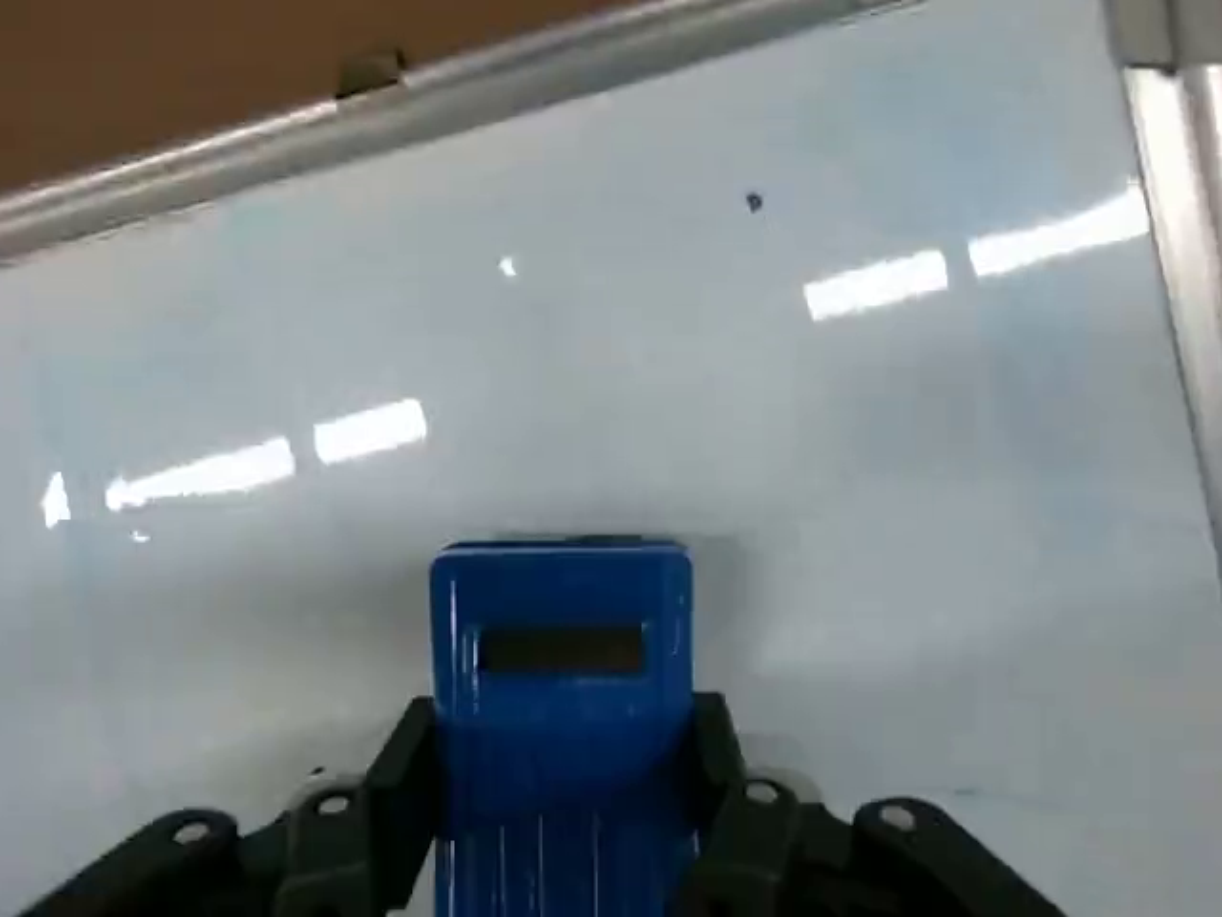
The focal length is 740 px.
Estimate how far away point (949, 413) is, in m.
0.160
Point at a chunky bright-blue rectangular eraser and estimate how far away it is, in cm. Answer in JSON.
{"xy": [562, 639], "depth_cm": 13.4}
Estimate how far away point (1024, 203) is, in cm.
15.5
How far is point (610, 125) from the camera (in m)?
0.168
